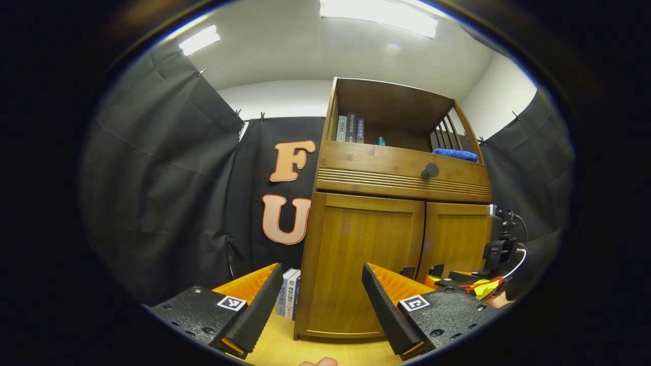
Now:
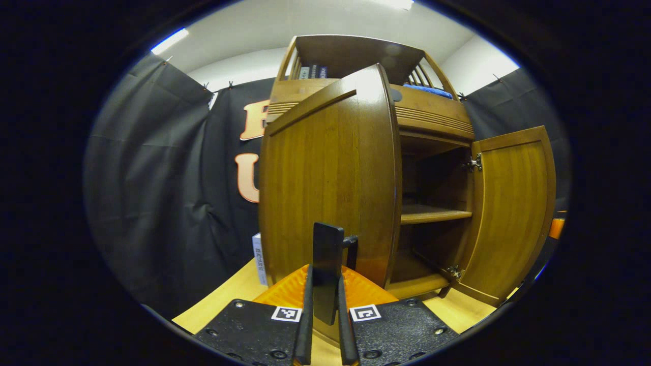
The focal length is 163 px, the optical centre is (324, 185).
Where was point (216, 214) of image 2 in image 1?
[234, 245]
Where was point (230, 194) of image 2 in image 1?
[252, 230]
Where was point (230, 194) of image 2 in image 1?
[252, 229]
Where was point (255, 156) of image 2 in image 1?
[283, 200]
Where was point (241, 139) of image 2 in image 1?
[270, 180]
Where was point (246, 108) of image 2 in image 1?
[277, 146]
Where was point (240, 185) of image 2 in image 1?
[264, 224]
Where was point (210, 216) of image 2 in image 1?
[229, 246]
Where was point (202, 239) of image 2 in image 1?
[218, 267]
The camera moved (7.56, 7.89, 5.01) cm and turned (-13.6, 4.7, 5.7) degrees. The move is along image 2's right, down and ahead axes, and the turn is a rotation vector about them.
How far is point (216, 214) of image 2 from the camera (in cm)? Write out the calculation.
Match in image 1: (234, 245)
Lens distortion: too large to triangulate
Depth ≈ 83.4 cm
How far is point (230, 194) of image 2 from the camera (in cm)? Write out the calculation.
Match in image 1: (252, 229)
Lens distortion: too large to triangulate
Depth ≈ 89.4 cm
